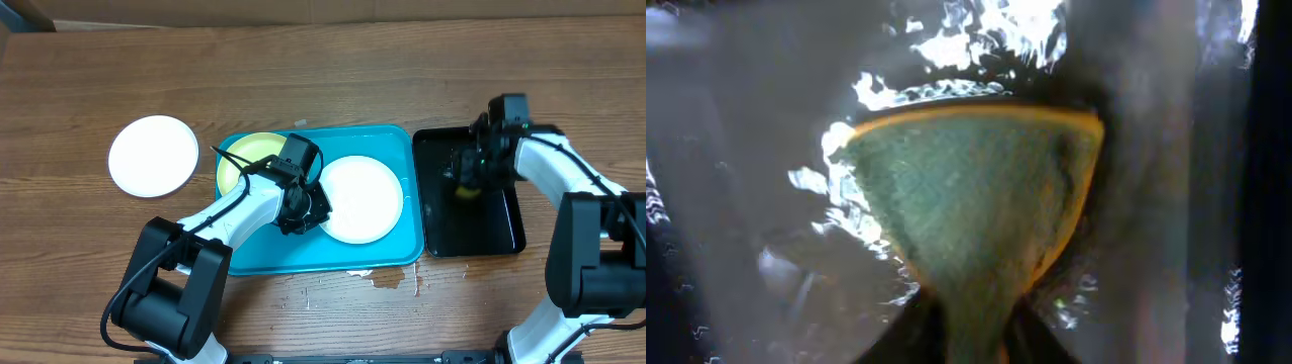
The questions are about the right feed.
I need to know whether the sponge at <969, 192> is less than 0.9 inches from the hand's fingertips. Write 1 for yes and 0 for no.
0
